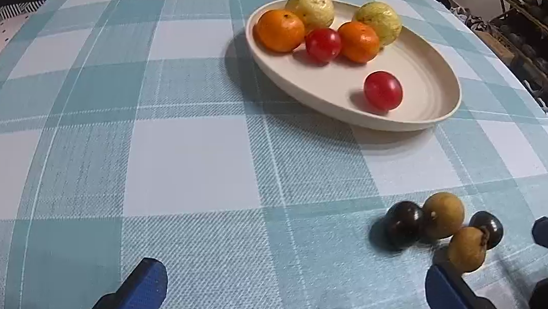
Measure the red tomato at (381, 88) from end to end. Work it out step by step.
Actual span ≈ 3.0 cm
Opposite edges: (374, 72), (392, 109)
Apparent span = √((392 - 374)² + (109 - 72)²) = 41 px
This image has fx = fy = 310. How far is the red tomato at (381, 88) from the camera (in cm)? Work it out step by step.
Distance from the camera = focal length · actual span / apparent span = 310 · 3.0 / 41 = 22.7 cm
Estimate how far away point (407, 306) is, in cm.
14.7
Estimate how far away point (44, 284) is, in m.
0.112
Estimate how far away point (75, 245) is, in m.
0.129
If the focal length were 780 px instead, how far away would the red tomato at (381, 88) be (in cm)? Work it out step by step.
Distance from the camera = focal length · actual span / apparent span = 780 · 3.0 / 41 = 57.1 cm
